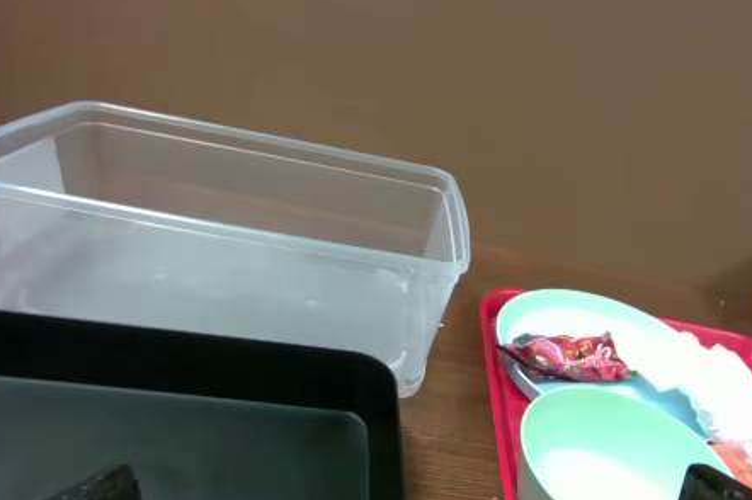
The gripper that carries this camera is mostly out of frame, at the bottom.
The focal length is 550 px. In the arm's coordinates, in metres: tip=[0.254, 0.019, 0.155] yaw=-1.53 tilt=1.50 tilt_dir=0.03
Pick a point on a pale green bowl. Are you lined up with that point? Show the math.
Pale green bowl: at (611, 451)
Spot straight below the gripper: below the image
Error right in the image ≈ 0.158 m
Error up in the image ≈ 0.183 m
Image right, in the arm's axes = (cos(yaw), sin(yaw)) = (cos(-1.53), sin(-1.53)) = (0.041, -0.999)
Image up, in the arm's axes = (-sin(yaw), cos(yaw)) = (0.999, 0.041)
Move = error right × image right + error up × image up = 0.158 × (0.041, -0.999) + 0.183 × (0.999, 0.041) = (0.189, -0.150) m
Goal = tip + move = (0.254, 0.019) + (0.189, -0.150) = (0.443, -0.131) m
Length of the move = √(0.189² + (-0.150)²) = 0.241 m
Lined up (within 0.02 m)? 0.241 ≥ 0.02, so no
